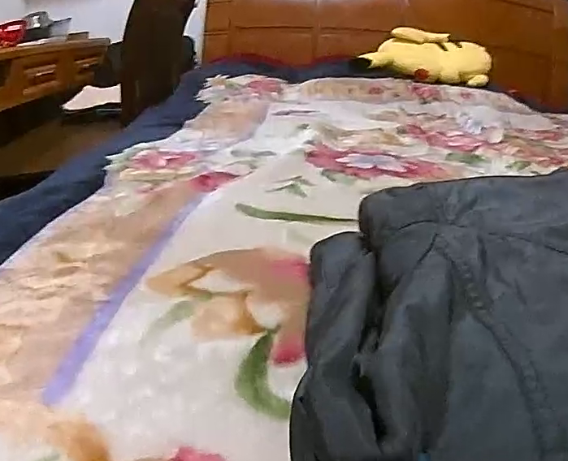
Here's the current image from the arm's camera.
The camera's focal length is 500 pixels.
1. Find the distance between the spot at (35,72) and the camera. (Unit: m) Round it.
That's 1.33 metres.
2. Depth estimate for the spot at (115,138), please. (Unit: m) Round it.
0.90 metres.
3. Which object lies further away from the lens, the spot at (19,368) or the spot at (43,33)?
Looks like the spot at (43,33).
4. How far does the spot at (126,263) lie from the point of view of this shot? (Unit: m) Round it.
Estimated at 0.39 metres.
